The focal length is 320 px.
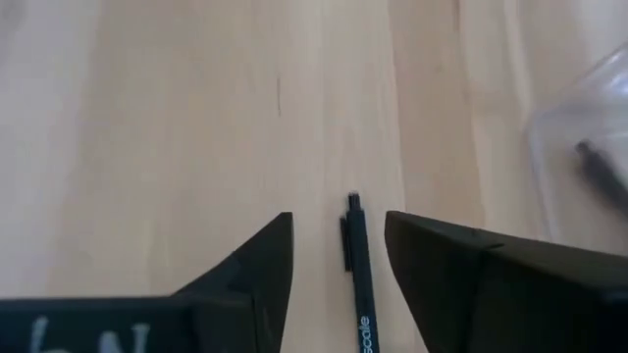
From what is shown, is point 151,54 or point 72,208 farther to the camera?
point 151,54

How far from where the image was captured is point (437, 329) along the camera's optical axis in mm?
77

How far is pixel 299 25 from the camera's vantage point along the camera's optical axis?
0.722 feet

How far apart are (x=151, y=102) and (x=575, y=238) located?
0.909ft

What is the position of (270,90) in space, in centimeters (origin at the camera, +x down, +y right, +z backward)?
(-5.6, -2.7, -20.6)

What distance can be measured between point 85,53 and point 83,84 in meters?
0.023

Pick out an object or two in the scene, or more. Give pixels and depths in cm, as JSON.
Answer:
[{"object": "black pen", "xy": [358, 285], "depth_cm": 17.6}]

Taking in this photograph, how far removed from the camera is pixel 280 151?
19.6 centimetres

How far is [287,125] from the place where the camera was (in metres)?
0.201

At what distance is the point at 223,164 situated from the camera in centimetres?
19.2

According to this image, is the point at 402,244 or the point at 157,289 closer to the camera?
the point at 402,244

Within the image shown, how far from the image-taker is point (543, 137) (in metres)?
0.212

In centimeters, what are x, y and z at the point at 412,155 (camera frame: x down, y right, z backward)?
(-1.4, 6.4, -20.2)

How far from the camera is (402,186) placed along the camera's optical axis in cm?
19.6

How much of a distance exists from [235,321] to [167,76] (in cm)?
19.5

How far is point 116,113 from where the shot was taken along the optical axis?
0.638ft

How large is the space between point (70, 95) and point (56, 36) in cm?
4.5

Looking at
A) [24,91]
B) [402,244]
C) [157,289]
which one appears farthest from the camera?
[24,91]
